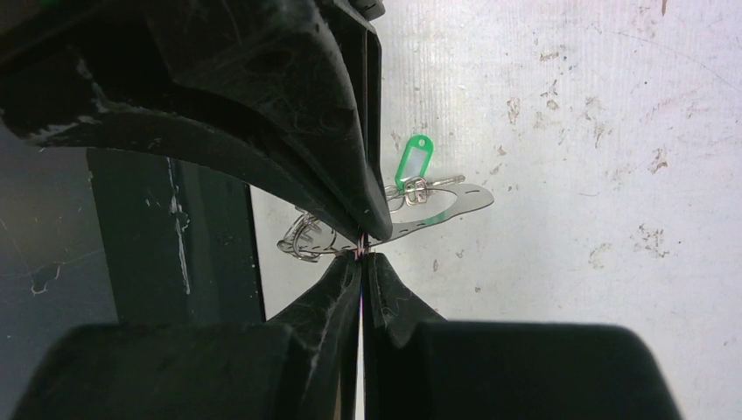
Work out how far the gripper fingertips are from the green tag at pixel (418, 150). Answer in cm. Answer: 19 cm
